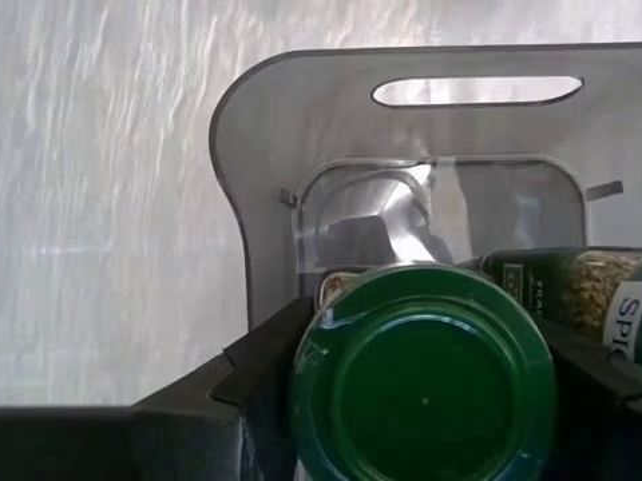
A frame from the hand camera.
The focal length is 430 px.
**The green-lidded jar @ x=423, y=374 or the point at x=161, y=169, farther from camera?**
point at x=161, y=169

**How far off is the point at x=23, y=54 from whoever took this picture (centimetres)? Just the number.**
20.0

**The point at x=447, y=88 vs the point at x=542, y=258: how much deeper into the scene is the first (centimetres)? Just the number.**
6.6

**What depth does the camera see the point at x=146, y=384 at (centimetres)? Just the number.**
18.8

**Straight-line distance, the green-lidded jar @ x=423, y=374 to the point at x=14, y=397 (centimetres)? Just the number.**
19.7

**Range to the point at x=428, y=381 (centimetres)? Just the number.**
6.6

